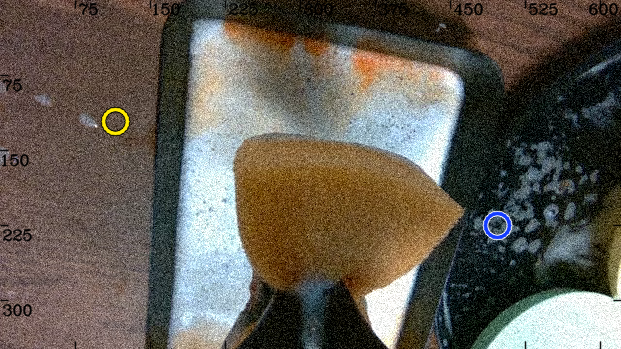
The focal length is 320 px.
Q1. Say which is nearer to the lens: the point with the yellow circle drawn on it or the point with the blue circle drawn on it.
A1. the point with the yellow circle drawn on it

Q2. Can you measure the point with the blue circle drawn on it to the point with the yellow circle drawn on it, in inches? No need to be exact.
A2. approximately 11 in

